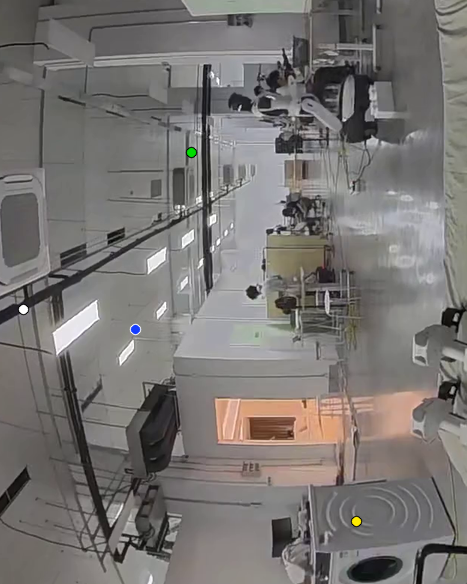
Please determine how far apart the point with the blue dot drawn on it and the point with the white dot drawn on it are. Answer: About 4.19 m
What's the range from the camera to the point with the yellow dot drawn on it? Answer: About 2.36 m
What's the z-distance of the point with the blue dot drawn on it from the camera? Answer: About 8.29 m
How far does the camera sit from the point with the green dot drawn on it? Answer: About 7.55 m
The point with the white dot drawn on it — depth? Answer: About 4.13 m
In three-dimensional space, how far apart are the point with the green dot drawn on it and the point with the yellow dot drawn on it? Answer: About 6.69 m
